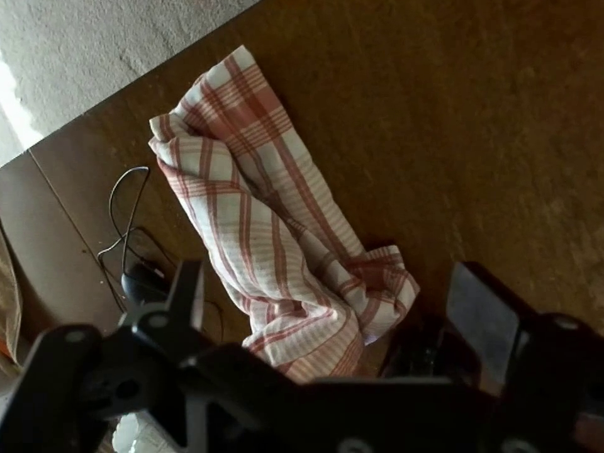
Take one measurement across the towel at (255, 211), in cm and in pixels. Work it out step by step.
Physical size ~ 26.4 cm
Opposite edges: (176, 107), (360, 350)
Size in pixels = sqrt((360 - 176)**2 + (350 - 107)**2) = 305 px
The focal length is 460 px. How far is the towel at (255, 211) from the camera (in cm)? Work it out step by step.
Distance = focal length * physical size / size in pixels = 460 * 26.4 / 305 = 39.8 cm
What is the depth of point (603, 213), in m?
0.304
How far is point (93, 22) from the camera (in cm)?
143.5
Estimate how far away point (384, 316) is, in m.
0.366
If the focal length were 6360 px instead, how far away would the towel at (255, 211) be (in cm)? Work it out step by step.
Distance = focal length * physical size / size in pixels = 6360 * 26.4 / 305 = 550.5 cm
